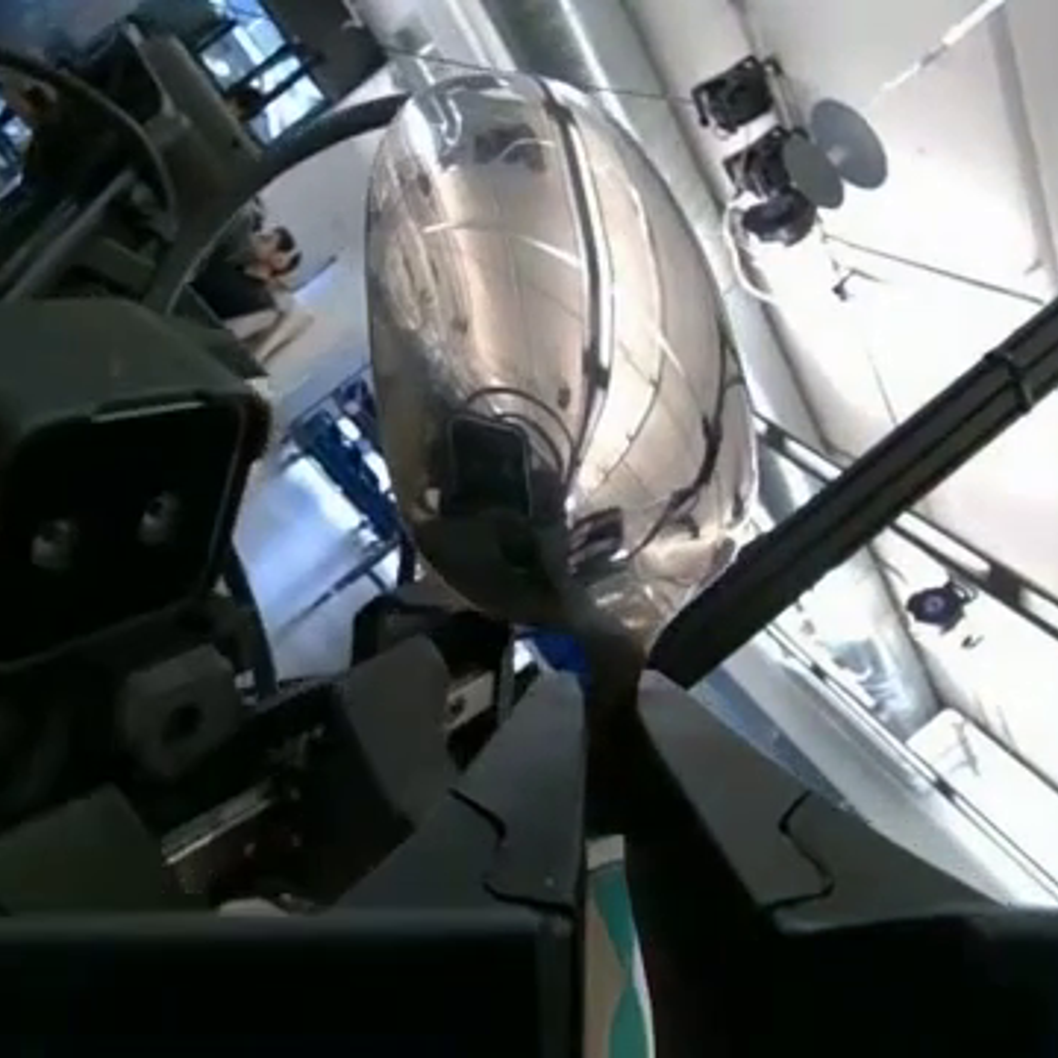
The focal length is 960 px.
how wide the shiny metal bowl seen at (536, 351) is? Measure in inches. About 1.7 in
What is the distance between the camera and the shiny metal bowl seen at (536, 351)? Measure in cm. About 10.5 cm
